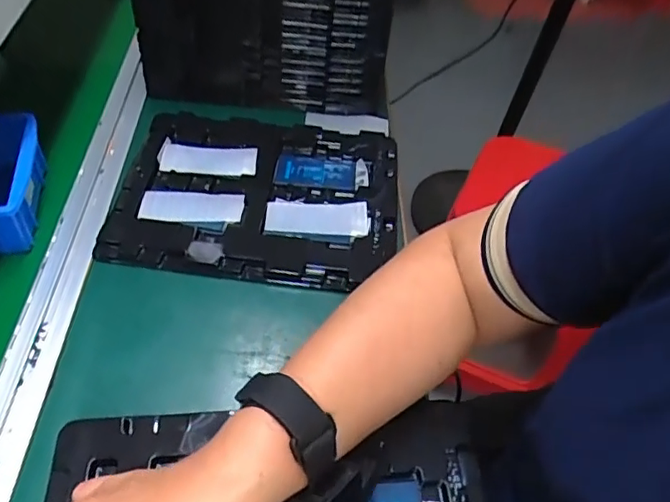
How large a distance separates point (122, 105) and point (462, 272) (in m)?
0.469

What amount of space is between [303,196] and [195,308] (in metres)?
0.171

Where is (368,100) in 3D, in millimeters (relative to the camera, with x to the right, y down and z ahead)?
(39, -182, 678)

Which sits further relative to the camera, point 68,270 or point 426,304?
point 68,270

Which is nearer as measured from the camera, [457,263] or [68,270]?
[457,263]

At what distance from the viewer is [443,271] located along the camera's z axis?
1.169 ft

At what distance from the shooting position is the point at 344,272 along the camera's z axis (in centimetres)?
51.8

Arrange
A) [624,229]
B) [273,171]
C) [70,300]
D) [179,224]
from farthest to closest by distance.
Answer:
[273,171], [179,224], [70,300], [624,229]

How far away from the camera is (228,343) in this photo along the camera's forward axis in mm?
473

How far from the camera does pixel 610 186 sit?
0.291 metres

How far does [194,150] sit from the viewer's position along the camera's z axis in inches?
23.80

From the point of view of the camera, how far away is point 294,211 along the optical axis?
0.561m

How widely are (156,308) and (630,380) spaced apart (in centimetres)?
36.4

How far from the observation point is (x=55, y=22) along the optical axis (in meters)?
0.877

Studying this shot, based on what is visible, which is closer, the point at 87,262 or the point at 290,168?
the point at 87,262

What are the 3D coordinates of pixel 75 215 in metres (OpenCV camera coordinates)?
(-0.253, -0.035, 0.539)

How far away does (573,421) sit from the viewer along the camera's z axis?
279mm

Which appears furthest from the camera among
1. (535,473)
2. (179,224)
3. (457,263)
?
(179,224)

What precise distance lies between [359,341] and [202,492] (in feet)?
0.385

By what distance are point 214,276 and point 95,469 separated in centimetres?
20.1

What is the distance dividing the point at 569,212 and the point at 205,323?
0.305 m

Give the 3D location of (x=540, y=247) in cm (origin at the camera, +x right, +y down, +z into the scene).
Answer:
(11.4, -0.2, 31.6)

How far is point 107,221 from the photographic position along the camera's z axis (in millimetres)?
530
